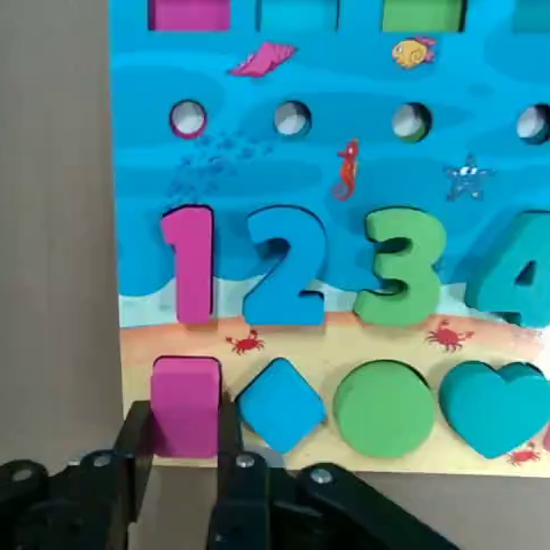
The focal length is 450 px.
### I'm about to grab the blue diamond. How wide is it? Reply in plain English.
It measures about 0.026 m.

### Where along the depth axis is the blue diamond, counting from the camera? Reply in plain English.
Depth: 0.155 m.

